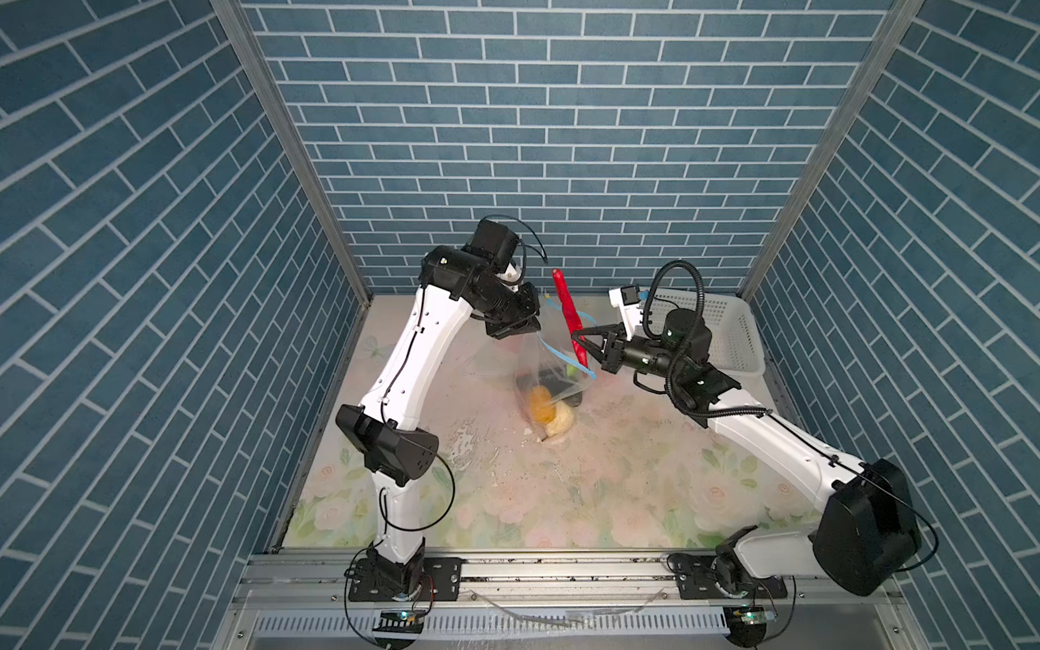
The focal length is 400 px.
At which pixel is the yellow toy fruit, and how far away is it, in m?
(541, 407), 0.862 m
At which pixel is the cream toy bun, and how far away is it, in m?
(563, 418), 0.902 m
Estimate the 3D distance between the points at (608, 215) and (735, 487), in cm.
71.6
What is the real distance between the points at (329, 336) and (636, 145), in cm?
91.8
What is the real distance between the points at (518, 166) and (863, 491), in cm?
86.8
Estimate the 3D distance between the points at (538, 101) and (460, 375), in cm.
67.0
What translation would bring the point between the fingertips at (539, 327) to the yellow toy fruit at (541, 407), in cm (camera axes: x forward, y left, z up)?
10.7, -0.3, -17.0
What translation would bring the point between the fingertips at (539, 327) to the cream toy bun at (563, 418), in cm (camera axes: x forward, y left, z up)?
14.7, -5.2, -20.5
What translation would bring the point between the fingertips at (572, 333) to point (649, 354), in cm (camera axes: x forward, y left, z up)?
-6.6, -12.4, -3.5
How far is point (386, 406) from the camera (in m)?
0.48
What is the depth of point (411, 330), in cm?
49.9
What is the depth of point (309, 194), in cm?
96.9
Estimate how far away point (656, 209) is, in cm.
103.4
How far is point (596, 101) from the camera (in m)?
0.84
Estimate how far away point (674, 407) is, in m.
0.60
